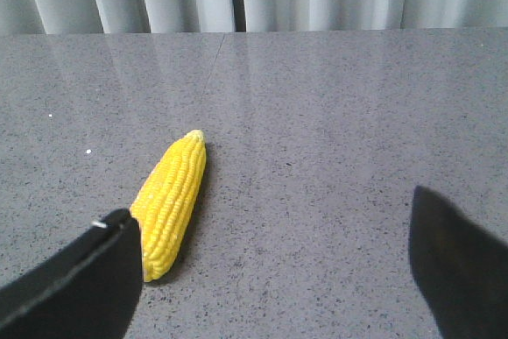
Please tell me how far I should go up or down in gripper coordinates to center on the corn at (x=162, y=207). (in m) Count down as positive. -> 0.124
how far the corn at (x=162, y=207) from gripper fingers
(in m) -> 0.262
